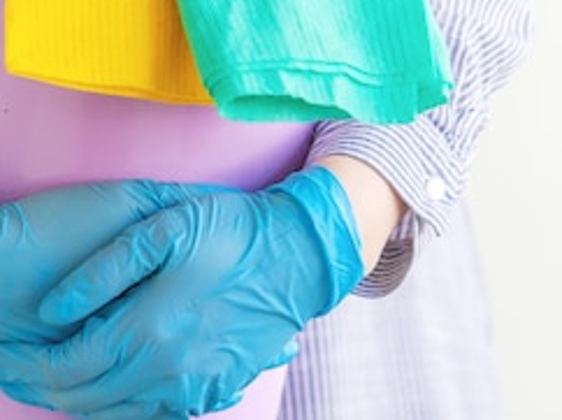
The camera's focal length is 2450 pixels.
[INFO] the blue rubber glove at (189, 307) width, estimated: 0.09 meters
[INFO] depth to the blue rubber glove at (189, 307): 1.16 meters
